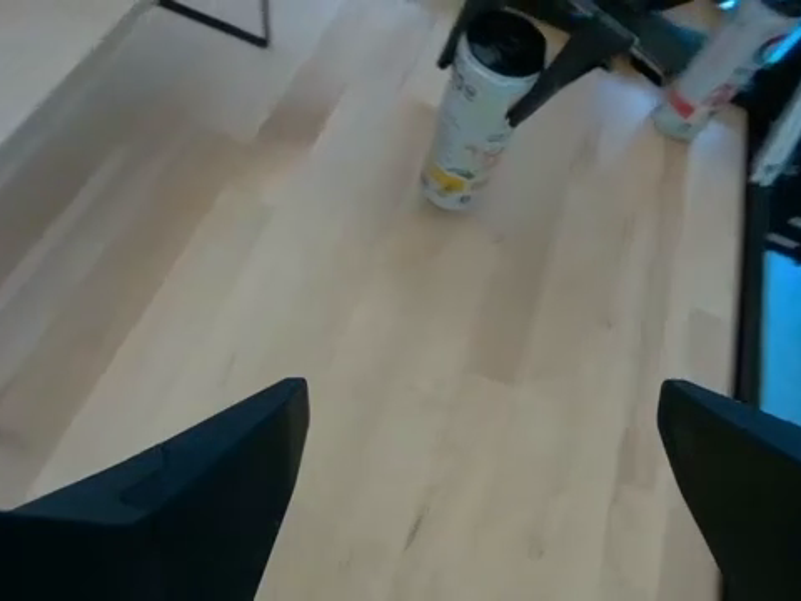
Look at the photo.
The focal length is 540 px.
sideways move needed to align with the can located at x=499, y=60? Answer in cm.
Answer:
right by 3.1 centimetres
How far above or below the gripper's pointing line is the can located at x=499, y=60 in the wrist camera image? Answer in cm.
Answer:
up by 8.5 centimetres
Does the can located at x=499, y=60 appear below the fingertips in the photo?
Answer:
no
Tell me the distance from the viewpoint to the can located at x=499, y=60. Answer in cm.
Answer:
approximately 33.5 centimetres
